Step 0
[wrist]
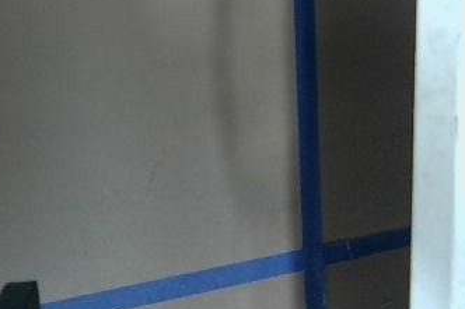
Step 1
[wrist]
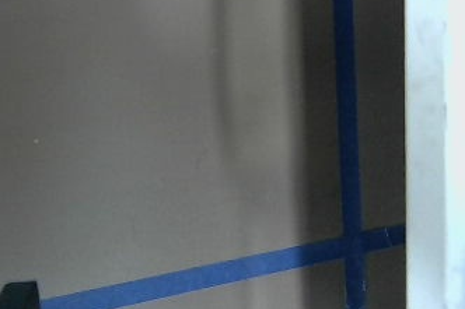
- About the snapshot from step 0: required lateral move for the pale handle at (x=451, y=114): right
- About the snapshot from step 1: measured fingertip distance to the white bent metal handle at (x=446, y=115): 0.068 m
